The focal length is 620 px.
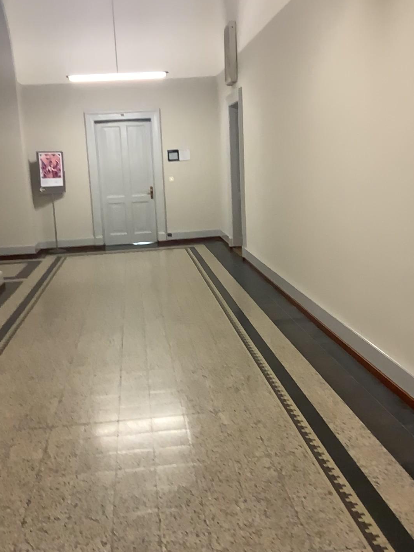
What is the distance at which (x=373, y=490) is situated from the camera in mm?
2886

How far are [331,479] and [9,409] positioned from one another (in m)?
2.10

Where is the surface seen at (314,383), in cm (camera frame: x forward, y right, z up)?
(422, 72, -72)

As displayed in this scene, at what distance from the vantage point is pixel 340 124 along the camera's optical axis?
15.6 feet

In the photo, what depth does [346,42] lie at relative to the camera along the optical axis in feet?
14.8

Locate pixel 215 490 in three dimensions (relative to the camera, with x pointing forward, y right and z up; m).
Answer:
(2.94, 0.04, -1.01)

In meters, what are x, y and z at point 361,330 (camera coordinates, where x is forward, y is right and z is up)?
(4.65, 1.14, -0.40)

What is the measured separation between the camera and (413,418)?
142 inches

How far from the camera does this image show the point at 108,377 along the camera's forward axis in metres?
4.47

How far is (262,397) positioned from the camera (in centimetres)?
403

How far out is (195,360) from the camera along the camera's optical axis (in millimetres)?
4790

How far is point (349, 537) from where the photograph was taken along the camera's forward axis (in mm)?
2557

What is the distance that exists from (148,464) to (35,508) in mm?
612

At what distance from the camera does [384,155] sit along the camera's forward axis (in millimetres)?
3970

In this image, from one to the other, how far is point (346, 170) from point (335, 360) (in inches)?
56.2
